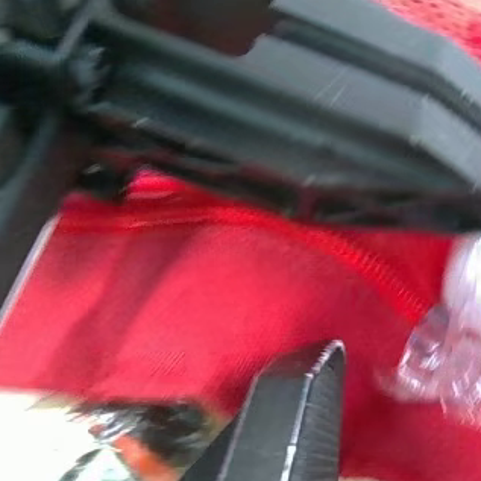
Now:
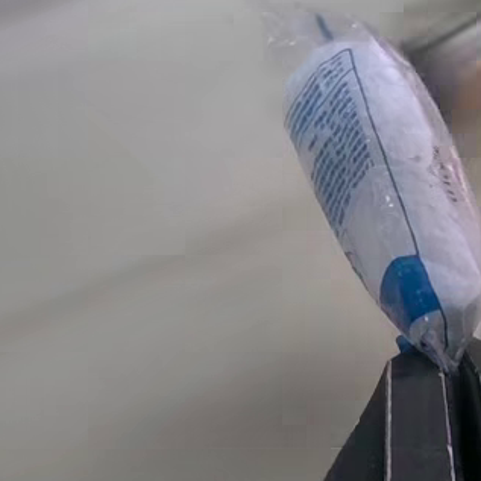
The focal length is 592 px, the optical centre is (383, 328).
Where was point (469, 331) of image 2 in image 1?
moved
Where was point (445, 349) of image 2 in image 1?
moved
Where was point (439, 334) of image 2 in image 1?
moved
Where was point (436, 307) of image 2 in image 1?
moved
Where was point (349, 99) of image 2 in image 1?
out of view
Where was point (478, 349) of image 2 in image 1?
on the gripper
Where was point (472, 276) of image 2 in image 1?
moved
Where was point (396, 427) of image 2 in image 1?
on the gripper
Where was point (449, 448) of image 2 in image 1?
on the gripper
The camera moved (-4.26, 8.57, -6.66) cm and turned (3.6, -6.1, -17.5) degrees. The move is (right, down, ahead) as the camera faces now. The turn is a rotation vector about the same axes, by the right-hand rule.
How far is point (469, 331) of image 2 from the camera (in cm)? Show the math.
Same point in image 1: it moved, so can't triangulate
Estimated depth ~ 8.6 cm
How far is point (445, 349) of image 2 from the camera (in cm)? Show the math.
Same point in image 1: it moved, so can't triangulate
Estimated depth ~ 8.4 cm
